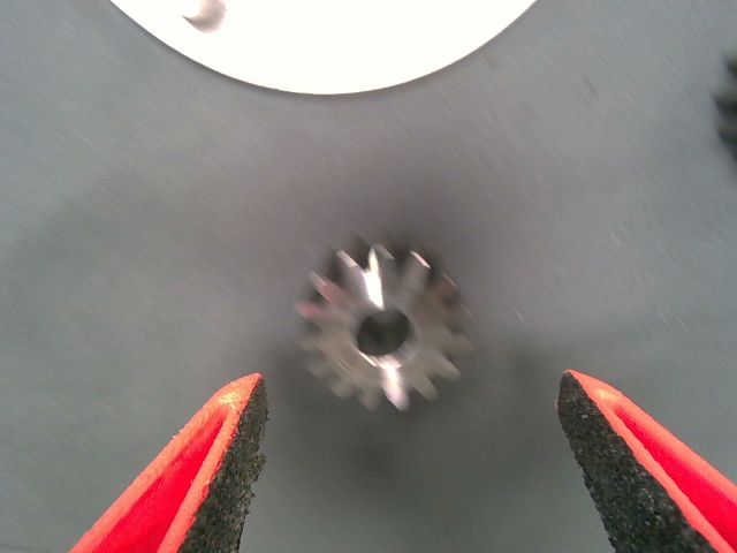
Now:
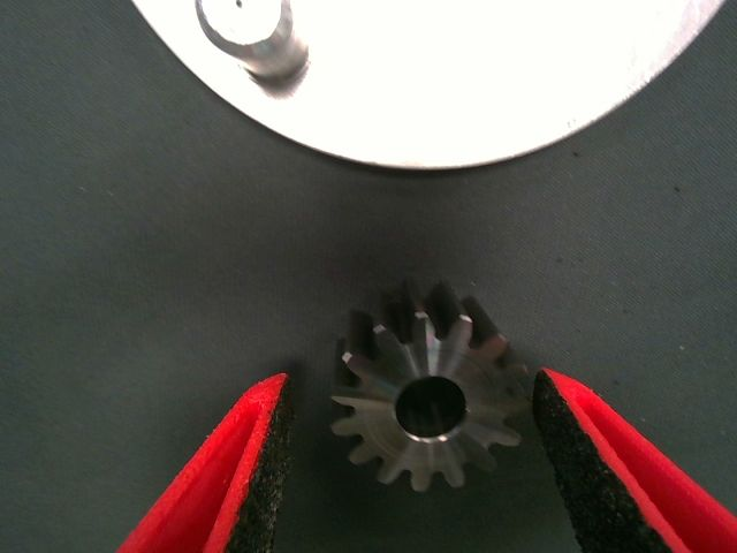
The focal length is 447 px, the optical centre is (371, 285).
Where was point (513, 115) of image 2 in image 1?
[423, 30]
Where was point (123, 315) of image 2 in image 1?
[107, 252]
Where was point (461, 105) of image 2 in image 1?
[374, 25]
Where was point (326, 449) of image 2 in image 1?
[299, 362]
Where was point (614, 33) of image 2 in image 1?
out of view
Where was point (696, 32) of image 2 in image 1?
out of view
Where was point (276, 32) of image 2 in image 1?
out of view
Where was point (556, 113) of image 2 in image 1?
[463, 23]
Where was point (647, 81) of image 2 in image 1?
out of view
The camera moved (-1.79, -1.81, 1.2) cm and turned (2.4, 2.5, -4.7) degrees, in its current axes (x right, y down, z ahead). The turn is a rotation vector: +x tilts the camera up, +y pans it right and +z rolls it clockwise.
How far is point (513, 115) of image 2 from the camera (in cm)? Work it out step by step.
Same point in image 1: (423, 30)
Lens distortion: small
Corrected for the turn = (423, 30) rotated by (-2.4, -2.5, 4.7) degrees = (422, 60)
Parallax in x = 422 - 513 = -91 px
Pixels from centre = 422 - 371 = 51 px
Depth = (focal length * move right - pixels from centre * move ahead) / parallax = (447 * (-1.79) - 51 * 1.2) / (-91) = (-800.13 - 61.2) / (-91) = -861.33 / (-91) = 9.5 cm
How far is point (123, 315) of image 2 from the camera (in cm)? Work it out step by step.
Same point in image 1: (107, 252)
Lens distortion: small
Corrected for the turn = (107, 252) rotated by (-2.4, -2.5, 4.7) degrees = (84, 247)
Parallax in y = 247 - 315 = -68 px
Pixels from centre = 247 - 285 = -38 px
Depth = (focal length * move down - pixels from centre * move ahead) / parallax = (447 * (-1.81) - (-38) * 1.2) / (-68) = (-809.07 - (-45.6)) / (-68) = -763.47 / (-68) = 11.2 cm
